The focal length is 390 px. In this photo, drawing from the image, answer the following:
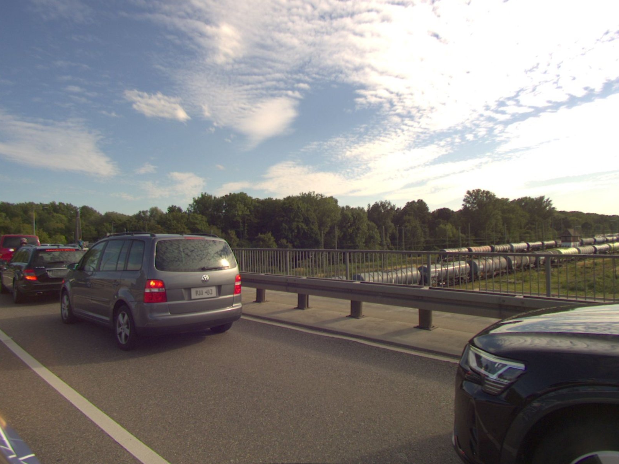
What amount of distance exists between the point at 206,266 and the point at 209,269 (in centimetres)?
15

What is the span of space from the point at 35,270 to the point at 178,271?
6.18 meters

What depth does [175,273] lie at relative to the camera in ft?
16.9

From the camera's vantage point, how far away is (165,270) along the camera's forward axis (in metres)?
5.07

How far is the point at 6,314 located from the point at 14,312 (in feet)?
0.55

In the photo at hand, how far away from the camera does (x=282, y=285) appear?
7.82 m

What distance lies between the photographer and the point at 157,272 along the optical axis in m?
5.04

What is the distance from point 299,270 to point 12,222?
297 ft

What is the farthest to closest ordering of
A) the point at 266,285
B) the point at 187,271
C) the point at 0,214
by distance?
the point at 0,214 > the point at 266,285 > the point at 187,271

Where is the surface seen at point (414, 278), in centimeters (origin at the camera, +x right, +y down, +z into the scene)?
(247, 108, 920)

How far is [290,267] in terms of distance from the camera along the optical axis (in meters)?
11.9

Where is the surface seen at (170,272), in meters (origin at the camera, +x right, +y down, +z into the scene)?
(-1.86, 0.53, 5.09)

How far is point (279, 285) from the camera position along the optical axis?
25.7 ft

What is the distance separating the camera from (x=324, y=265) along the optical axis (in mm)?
10999

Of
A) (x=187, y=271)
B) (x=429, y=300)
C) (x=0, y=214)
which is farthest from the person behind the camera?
(x=0, y=214)

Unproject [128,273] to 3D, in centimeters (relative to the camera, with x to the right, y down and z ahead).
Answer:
(-247, 55, 521)

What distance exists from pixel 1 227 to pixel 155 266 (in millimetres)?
90007

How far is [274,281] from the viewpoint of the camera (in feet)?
26.3

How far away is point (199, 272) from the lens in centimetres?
527

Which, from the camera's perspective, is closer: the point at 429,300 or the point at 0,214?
the point at 429,300

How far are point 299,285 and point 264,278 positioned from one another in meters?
0.96

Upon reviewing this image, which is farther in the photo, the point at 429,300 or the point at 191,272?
the point at 429,300

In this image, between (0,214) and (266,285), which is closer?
(266,285)
